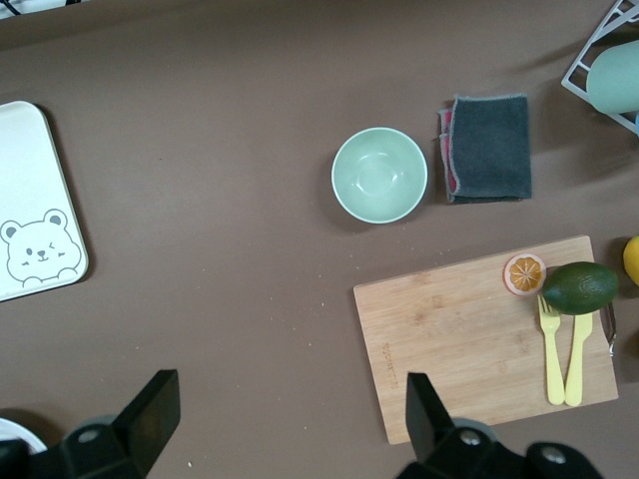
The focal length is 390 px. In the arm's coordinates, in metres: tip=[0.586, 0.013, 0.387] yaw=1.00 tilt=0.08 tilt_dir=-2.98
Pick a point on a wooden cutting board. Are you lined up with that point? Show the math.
Wooden cutting board: pixel (449, 323)
Spot straight below the gripper: (327, 267)
Offset right in the image ≈ 0.171 m
Offset up in the image ≈ -0.079 m
Image right, in the arm's axes = (cos(yaw), sin(yaw)) = (cos(1.00), sin(1.00)) = (0.540, 0.841)
Image up, in the arm's axes = (-sin(yaw), cos(yaw)) = (-0.841, 0.540)
Move = offset right · image right + offset up · image up = 0.171 · (0.540, 0.841) + (-0.079) · (-0.841, 0.540) = (0.159, 0.101) m
Goal = tip + move = (0.586, 0.013) + (0.159, 0.101) = (0.745, 0.114) m
Distance to move = √(0.159² + 0.101²) = 0.188 m
Lined up (within 0.02 m)? 0.188 ≥ 0.02, so no
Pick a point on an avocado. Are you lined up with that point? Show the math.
Avocado: pixel (580, 286)
Spot straight below the gripper: (327, 267)
Offset right in the image ≈ 0.312 m
Offset up in the image ≈ -0.018 m
Image right, in the arm's axes = (cos(yaw), sin(yaw)) = (cos(1.00), sin(1.00)) = (0.540, 0.841)
Image up, in the arm's axes = (-sin(yaw), cos(yaw)) = (-0.841, 0.540)
Move = offset right · image right + offset up · image up = 0.312 · (0.540, 0.841) + (-0.018) · (-0.841, 0.540) = (0.184, 0.253) m
Goal = tip + move = (0.586, 0.013) + (0.184, 0.253) = (0.770, 0.266) m
Distance to move = √(0.184² + 0.253²) = 0.313 m
Lined up (within 0.02 m)? 0.313 ≥ 0.02, so no
